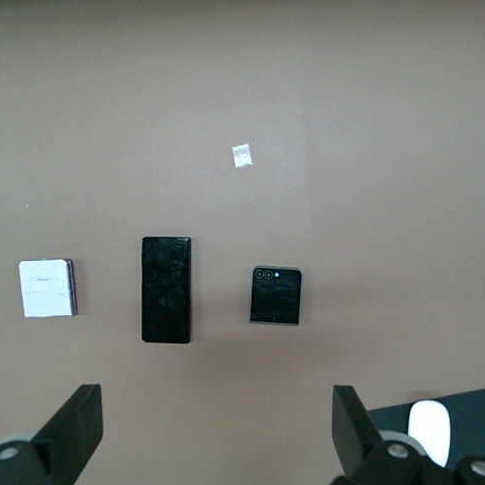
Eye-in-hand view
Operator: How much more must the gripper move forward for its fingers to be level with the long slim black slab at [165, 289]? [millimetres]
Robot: 404mm
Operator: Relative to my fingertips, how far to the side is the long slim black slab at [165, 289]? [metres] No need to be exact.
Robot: 0.10m to the left
